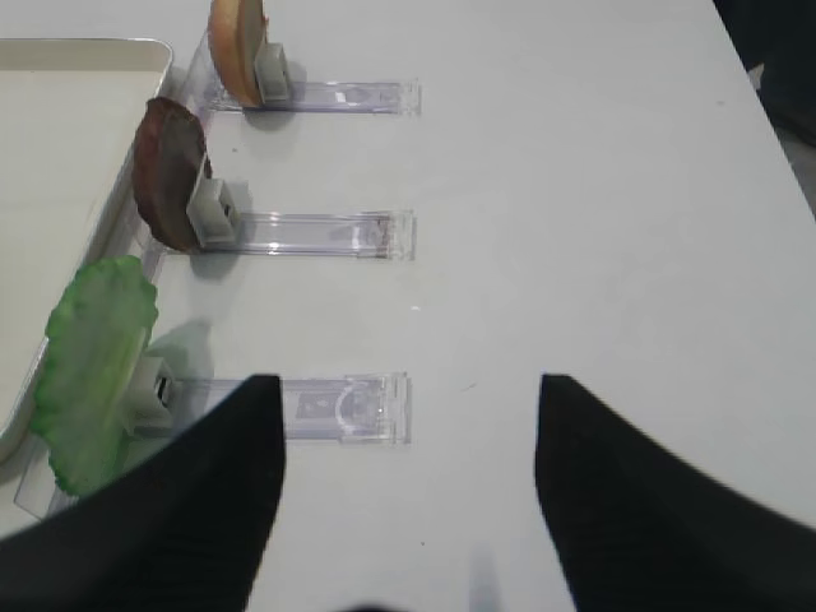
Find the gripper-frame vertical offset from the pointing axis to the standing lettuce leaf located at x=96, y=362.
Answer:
The gripper should go 6.7 centimeters down.
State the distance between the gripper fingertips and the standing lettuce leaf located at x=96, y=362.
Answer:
21.3 centimeters, roughly.
